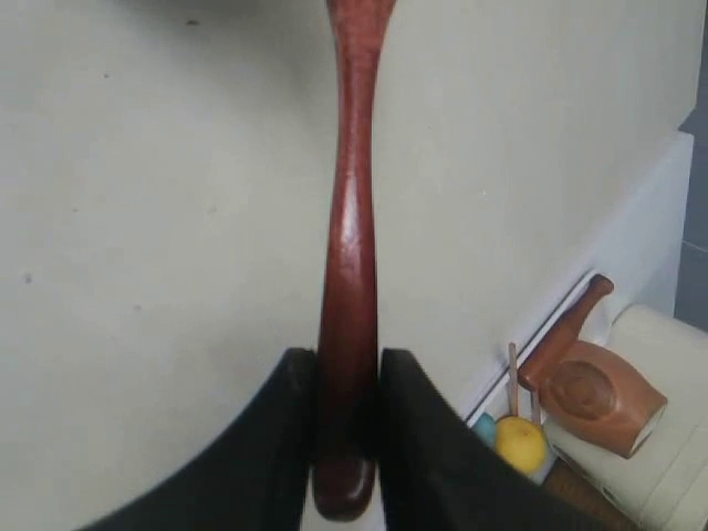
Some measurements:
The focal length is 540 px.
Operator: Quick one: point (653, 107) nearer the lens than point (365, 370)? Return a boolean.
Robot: false
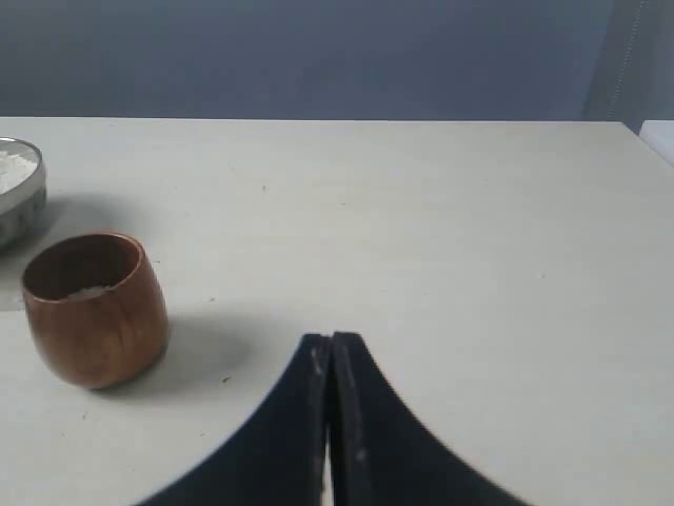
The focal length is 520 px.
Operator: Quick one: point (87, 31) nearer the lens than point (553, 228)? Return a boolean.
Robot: false
